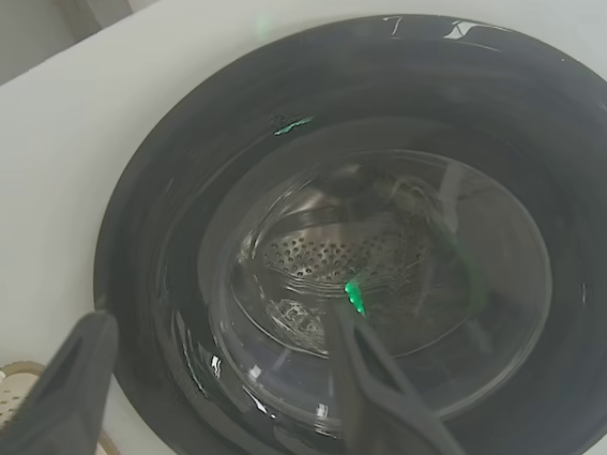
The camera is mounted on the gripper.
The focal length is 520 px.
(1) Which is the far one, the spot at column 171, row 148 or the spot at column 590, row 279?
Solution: spot at column 590, row 279
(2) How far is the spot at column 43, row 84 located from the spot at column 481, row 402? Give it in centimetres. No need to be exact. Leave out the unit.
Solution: 48
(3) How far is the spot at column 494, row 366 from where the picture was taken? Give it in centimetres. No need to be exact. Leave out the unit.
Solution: 51
